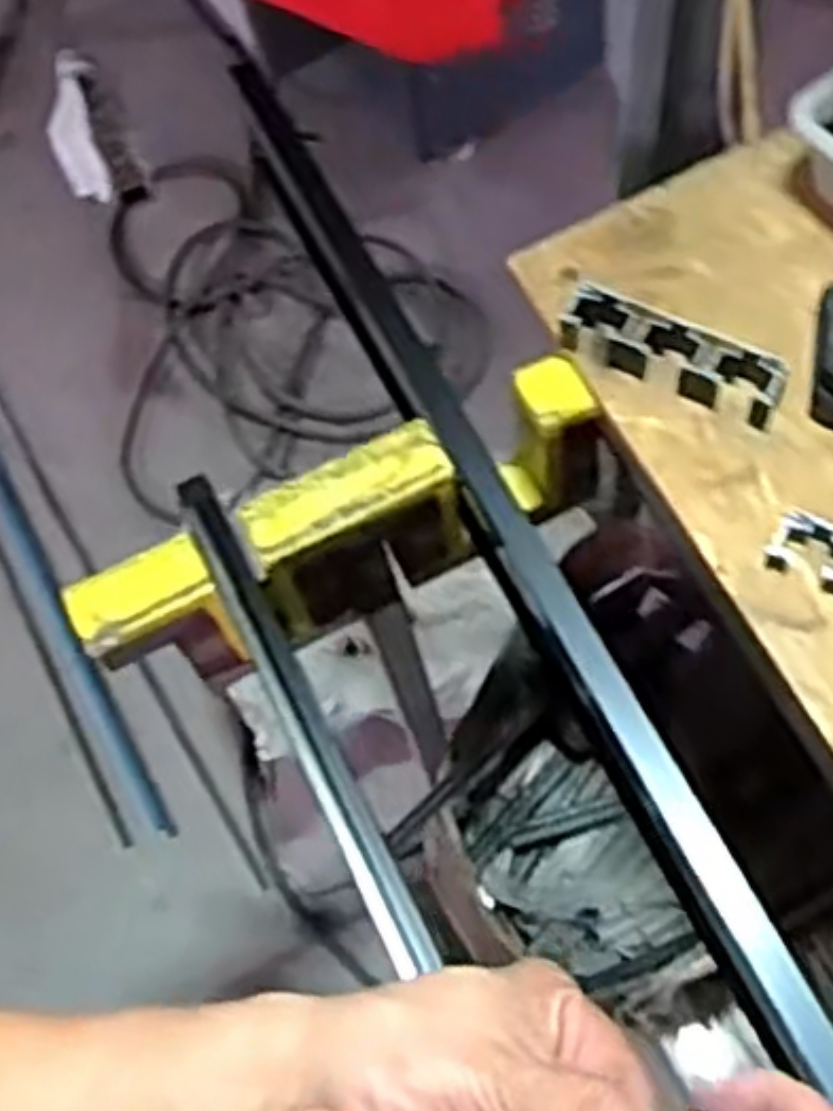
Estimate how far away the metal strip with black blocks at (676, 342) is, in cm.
80.8
